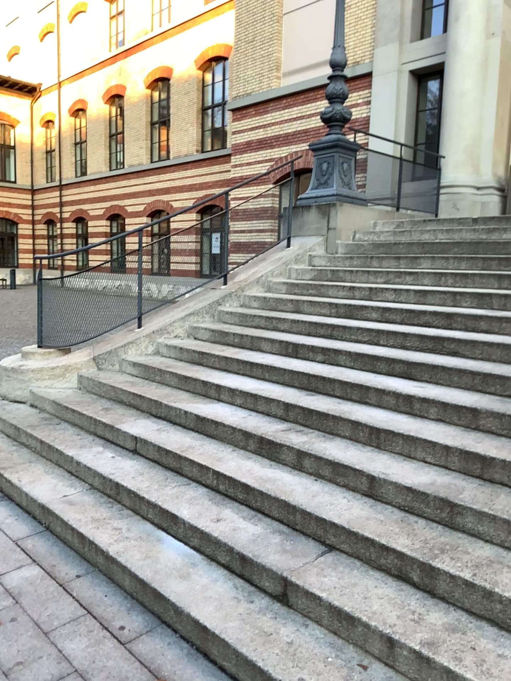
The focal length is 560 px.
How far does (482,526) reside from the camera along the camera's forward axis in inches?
96.3

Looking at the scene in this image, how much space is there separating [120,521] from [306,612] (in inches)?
49.7

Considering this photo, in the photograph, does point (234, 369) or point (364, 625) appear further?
point (234, 369)

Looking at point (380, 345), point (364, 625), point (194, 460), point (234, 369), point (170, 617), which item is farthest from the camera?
point (234, 369)

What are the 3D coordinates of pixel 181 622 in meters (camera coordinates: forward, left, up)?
(2.45, 0.32, -1.26)

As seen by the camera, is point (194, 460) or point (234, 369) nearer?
point (194, 460)

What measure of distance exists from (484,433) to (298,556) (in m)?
1.20

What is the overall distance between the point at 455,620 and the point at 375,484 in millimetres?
812

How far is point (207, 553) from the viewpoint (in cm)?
278

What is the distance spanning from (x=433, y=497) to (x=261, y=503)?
2.88ft

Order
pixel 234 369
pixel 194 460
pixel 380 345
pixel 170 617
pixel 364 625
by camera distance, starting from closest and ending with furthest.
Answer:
pixel 364 625 < pixel 170 617 < pixel 194 460 < pixel 380 345 < pixel 234 369

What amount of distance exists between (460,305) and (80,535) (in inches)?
124

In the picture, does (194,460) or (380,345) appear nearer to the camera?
(194,460)

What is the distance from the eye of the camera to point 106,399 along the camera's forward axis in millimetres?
4633

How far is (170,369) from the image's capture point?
484 cm

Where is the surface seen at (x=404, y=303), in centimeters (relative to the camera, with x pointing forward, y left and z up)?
(463, -124, 25)

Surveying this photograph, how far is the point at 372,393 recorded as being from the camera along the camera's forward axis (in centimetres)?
365

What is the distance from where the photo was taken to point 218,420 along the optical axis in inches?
149

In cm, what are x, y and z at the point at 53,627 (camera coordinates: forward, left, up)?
(247, 88, -130)

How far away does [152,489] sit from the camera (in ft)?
10.9

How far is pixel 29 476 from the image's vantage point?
384 centimetres

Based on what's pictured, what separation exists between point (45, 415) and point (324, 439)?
8.54 ft

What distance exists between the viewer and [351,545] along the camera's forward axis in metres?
2.56
